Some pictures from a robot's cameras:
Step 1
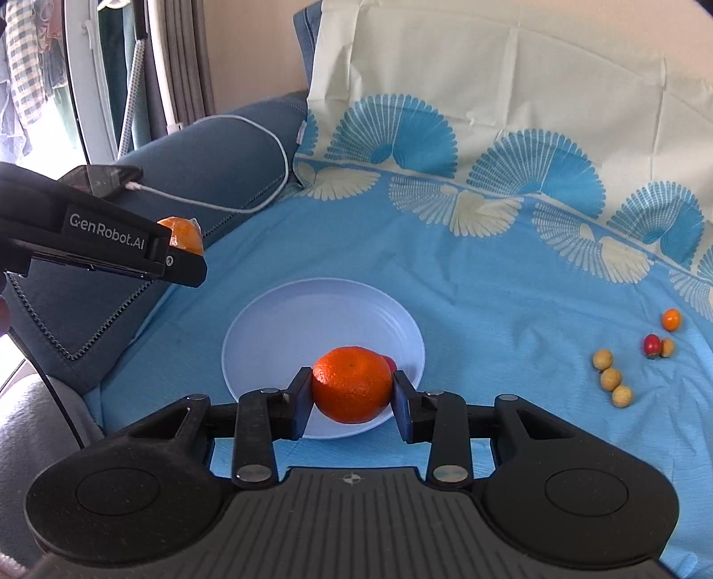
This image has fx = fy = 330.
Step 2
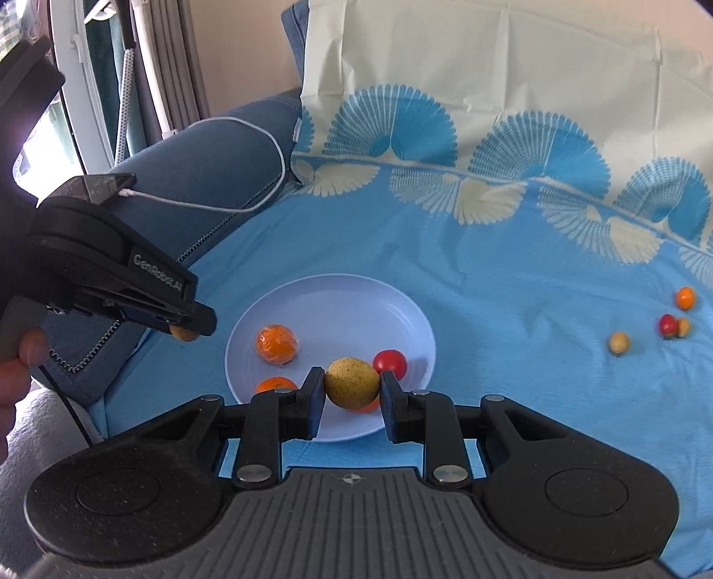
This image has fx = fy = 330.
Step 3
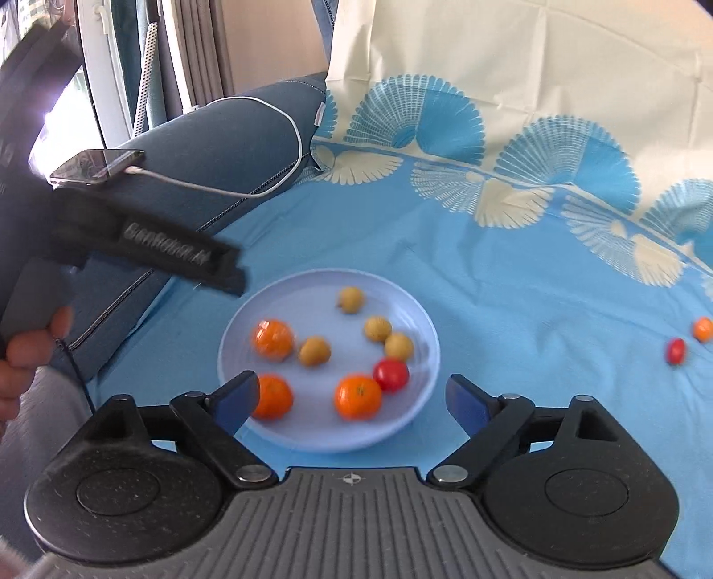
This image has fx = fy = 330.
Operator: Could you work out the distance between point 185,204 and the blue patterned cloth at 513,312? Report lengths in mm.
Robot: 409mm.
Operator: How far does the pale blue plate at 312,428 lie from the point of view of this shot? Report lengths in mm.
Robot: 250mm.
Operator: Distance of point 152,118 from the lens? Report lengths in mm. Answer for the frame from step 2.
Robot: 687mm.
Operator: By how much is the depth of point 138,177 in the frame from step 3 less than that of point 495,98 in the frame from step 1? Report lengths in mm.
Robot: 177mm.
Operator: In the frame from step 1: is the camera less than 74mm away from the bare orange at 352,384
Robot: No.
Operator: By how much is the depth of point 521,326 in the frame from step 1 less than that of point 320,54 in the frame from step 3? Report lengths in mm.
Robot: 347mm.
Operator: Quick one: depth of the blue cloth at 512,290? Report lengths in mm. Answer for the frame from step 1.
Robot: 406mm.
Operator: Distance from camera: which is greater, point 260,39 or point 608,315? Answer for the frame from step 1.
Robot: Point 260,39.
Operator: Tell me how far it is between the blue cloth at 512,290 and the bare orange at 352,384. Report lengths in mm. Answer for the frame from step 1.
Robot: 357mm.
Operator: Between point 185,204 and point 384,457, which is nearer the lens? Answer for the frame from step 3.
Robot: Point 384,457.
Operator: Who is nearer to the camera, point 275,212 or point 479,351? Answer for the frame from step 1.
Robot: Point 479,351.
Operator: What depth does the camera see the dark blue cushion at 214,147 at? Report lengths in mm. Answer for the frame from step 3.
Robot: 400mm.
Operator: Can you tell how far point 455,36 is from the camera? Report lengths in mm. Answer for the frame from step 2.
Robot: 435mm.
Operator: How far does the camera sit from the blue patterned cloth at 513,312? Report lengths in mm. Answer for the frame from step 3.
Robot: 335mm.
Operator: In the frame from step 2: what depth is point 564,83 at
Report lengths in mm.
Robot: 406mm.
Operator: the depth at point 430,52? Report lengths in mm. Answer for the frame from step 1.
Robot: 478mm.
